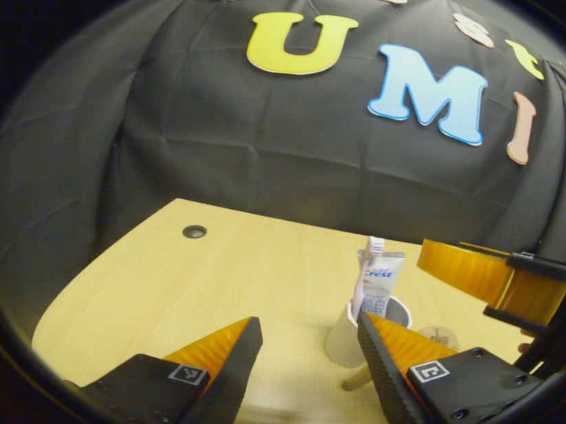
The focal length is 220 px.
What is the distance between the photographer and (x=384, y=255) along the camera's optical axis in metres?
0.205

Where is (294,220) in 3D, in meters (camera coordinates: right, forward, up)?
(0.036, 0.690, -0.029)

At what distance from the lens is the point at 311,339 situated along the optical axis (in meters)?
0.279

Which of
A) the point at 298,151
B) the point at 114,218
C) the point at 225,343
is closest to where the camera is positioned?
the point at 225,343

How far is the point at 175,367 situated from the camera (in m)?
0.063

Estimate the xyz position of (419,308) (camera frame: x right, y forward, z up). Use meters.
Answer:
(0.274, 0.347, -0.224)

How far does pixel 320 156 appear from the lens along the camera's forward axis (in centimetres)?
60.2

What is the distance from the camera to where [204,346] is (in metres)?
0.094

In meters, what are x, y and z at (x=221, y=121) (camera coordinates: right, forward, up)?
(-0.194, 0.604, 0.313)

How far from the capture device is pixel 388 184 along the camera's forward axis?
59.9cm

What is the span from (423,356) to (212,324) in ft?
0.987

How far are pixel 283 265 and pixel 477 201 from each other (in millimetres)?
668

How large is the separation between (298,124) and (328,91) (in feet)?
0.474

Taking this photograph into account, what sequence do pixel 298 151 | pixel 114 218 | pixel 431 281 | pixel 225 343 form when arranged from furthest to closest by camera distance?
pixel 114 218
pixel 298 151
pixel 431 281
pixel 225 343

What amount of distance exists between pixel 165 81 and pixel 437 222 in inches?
43.21

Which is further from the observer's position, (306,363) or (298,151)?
(298,151)

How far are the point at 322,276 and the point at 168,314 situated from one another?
30.9cm

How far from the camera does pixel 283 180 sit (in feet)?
2.123

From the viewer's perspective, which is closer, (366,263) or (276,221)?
(366,263)

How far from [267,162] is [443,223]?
626mm

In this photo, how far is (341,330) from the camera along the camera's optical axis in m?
0.224

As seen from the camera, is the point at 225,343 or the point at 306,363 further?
the point at 306,363

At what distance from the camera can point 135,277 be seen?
33.3 centimetres
